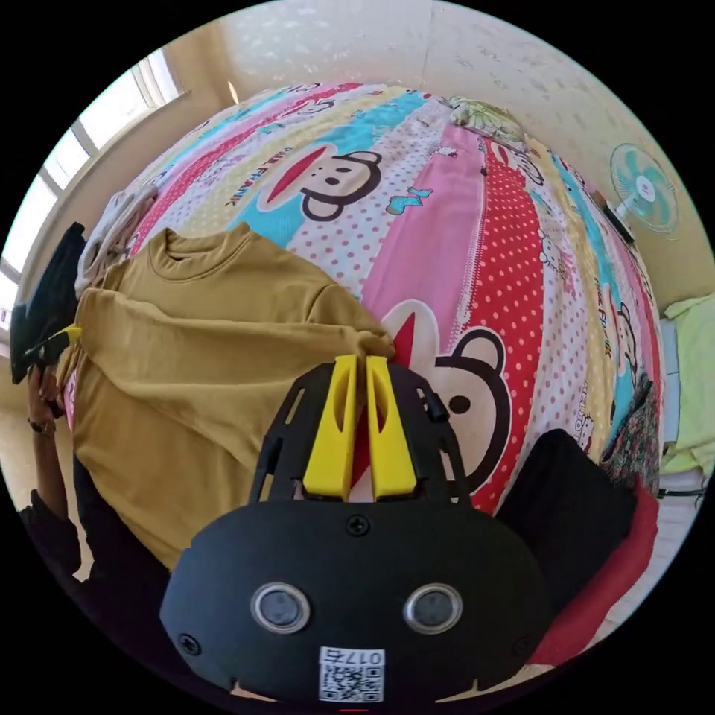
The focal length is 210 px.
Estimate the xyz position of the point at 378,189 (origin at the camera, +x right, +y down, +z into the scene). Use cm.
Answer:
(3.0, -24.1, 22.8)

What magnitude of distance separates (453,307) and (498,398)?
10.1 cm

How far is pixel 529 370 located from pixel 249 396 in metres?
0.279

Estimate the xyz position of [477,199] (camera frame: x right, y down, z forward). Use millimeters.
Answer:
(179, -244, 222)

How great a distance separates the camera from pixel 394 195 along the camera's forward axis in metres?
0.225

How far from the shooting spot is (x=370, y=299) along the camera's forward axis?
0.651 feet

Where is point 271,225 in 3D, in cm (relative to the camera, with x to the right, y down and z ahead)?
(-10.9, -17.7, 21.9)

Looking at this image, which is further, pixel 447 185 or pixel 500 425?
pixel 447 185

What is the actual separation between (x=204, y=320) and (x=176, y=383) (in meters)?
0.073

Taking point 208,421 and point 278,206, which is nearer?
point 208,421

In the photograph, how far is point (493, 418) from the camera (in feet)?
0.560

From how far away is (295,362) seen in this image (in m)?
0.176

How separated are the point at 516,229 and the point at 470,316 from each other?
0.617 ft

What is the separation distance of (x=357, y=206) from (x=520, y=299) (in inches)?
9.07

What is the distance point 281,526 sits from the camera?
0.140 feet

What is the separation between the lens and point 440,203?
21.9 cm

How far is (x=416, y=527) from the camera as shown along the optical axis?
4.3cm

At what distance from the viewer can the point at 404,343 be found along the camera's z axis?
0.187m

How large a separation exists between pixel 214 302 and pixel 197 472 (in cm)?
18.0

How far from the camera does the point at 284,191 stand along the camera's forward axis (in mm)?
227

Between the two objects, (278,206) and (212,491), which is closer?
(212,491)
